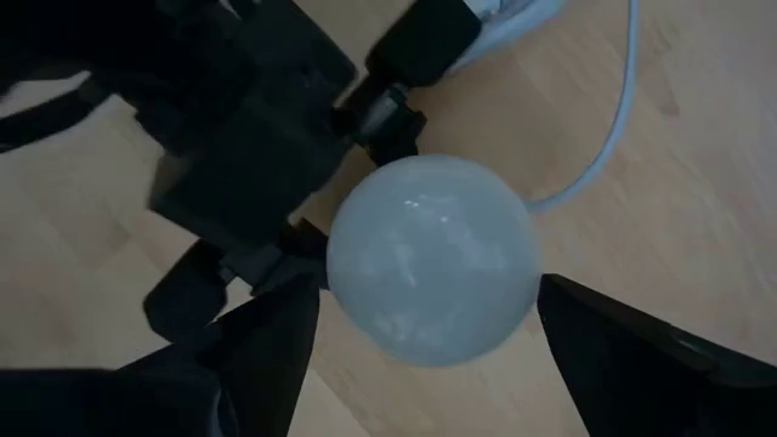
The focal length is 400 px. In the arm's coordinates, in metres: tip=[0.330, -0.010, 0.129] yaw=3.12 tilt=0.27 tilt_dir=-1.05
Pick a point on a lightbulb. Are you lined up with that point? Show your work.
Lightbulb: pixel (432, 257)
Going straight down, the gripper lands at: (429, 287)
Gap right in the image ≈ 0.001 m
Gap up in the image ≈ 0.012 m
Image right, in the arm's axes = (cos(yaw), sin(yaw)) = (cos(3.12), sin(3.12)) = (-1.000, 0.022)
Image up, in the arm's axes = (-sin(yaw), cos(yaw)) = (-0.022, -1.000)
Move = gap right · image right + gap up · image up = 0.001 · (-1.000, 0.022) + 0.012 · (-0.022, -1.000) = (-0.001, -0.012) m
New position = tip + move = (0.330, -0.010) + (-0.001, -0.012) = (0.329, -0.022) m
Length of the move = √((-0.001)² + (-0.012)²) = 0.012 m
Lined up (within 0.02 m)? 0.012 < 0.02, so yes
